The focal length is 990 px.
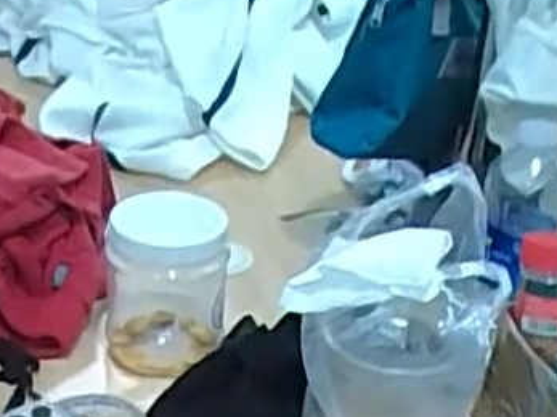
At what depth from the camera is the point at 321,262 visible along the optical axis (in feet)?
2.029

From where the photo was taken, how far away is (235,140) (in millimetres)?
1186

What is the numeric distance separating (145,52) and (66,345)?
55.1cm

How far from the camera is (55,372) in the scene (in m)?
0.782

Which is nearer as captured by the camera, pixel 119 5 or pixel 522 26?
pixel 522 26

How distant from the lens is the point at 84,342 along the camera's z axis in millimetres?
821

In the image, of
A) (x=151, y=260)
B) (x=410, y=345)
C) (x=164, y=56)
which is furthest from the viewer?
(x=164, y=56)

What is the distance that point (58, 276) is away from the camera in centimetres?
80.2

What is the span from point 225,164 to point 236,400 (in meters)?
0.460

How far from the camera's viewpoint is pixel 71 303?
0.793 metres

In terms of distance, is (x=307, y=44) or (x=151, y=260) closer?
(x=151, y=260)

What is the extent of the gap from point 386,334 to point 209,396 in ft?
0.660

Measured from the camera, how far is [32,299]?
31.13 inches

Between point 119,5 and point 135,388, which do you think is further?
point 119,5

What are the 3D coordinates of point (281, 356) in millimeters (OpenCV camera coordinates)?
(2, 114, 760)

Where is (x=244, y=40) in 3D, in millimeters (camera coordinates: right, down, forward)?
(-42, -204, 1214)

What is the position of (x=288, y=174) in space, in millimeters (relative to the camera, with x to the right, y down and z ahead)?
(11, -39, 1141)

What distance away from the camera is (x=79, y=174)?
0.854 meters

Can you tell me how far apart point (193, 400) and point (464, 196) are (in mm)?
275

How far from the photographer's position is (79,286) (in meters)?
0.816

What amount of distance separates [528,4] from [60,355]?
1.519 feet

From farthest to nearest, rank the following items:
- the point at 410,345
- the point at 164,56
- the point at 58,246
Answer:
the point at 164,56 → the point at 58,246 → the point at 410,345

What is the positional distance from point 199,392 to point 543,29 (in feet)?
1.281
